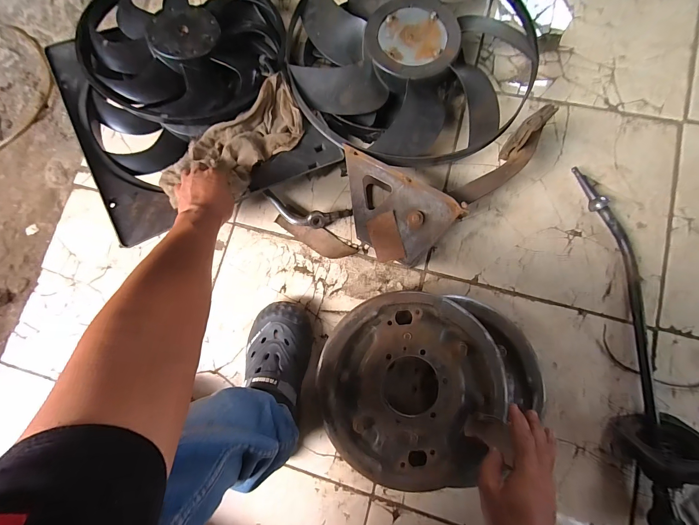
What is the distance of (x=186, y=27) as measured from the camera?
0.55 m

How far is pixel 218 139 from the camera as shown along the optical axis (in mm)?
576

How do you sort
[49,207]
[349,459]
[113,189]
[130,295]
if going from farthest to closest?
[49,207]
[113,189]
[349,459]
[130,295]

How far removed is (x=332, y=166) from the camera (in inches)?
24.00

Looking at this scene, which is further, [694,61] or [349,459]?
[694,61]

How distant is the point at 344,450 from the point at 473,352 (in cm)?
25.3

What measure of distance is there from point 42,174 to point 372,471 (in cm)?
91.3

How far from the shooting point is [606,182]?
559 mm

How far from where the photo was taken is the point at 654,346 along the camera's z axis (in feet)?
1.67

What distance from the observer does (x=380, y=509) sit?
1.680ft

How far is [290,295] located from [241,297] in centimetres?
9.6

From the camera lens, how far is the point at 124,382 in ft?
0.62

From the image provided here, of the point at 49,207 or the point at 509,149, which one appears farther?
the point at 49,207

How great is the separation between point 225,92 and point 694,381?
38.00 inches

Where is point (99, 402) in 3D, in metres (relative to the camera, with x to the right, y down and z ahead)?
(-0.144, 0.081, 0.175)

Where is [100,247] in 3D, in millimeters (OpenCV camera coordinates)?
(-545, -32, 665)

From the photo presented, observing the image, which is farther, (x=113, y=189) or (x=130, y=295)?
(x=113, y=189)

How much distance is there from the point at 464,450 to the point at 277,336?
35.0cm

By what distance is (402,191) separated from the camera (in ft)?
1.74

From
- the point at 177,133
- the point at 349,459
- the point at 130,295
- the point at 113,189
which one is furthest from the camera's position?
the point at 177,133

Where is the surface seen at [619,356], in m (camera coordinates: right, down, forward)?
(0.458, 0.159, 0.514)

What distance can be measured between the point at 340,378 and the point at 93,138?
60.6 cm

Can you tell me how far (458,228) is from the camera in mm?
583
